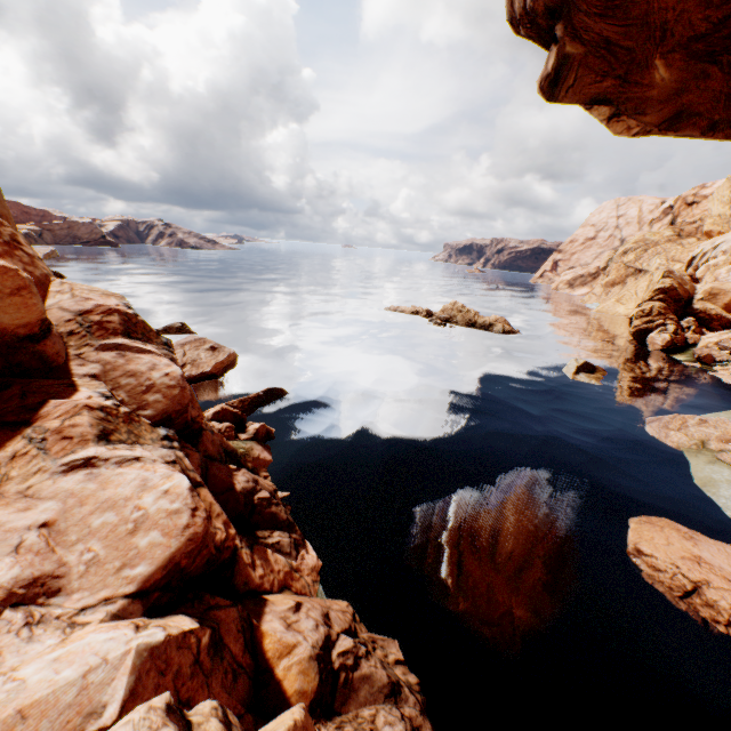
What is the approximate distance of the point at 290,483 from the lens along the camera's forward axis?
13414mm

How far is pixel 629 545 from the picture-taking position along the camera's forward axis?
11555mm

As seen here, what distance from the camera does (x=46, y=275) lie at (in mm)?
10125

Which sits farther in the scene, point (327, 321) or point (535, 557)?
point (327, 321)

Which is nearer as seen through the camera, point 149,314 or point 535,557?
point 535,557

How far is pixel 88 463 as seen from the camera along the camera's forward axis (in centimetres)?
603

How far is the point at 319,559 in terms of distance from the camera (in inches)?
410

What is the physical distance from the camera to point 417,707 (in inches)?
261

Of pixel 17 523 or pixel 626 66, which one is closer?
pixel 17 523

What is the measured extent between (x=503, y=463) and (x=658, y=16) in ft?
64.7

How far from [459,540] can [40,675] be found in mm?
10261

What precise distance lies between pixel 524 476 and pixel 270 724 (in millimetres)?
13335

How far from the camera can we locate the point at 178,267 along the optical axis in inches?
3066

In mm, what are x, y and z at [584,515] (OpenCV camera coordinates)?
(7845, 5387, 13109)

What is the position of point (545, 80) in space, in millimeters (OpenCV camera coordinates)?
(10436, -16532, 21203)

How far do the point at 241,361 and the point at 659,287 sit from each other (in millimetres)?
43733

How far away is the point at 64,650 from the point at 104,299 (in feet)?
29.7

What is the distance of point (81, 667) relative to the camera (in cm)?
383

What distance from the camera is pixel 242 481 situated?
34.7 ft

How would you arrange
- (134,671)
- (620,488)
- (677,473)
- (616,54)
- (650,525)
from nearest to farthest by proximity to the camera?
(134,671), (650,525), (620,488), (677,473), (616,54)

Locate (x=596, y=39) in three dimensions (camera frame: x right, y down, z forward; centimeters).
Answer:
(1090, -1536, 1722)

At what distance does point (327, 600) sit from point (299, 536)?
2275 mm

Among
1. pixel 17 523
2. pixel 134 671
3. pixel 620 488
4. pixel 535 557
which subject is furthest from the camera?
pixel 620 488
